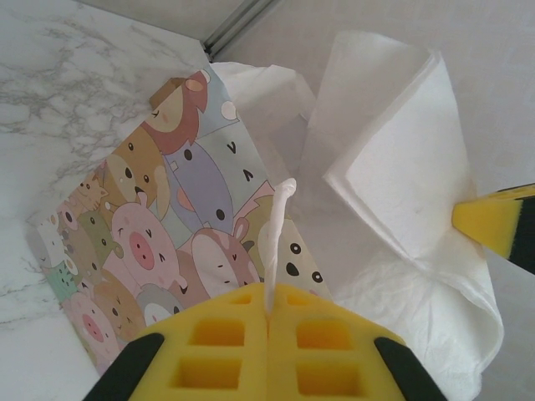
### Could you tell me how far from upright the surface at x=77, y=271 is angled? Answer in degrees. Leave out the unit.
3

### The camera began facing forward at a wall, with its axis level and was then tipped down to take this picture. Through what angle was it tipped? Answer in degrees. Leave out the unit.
33

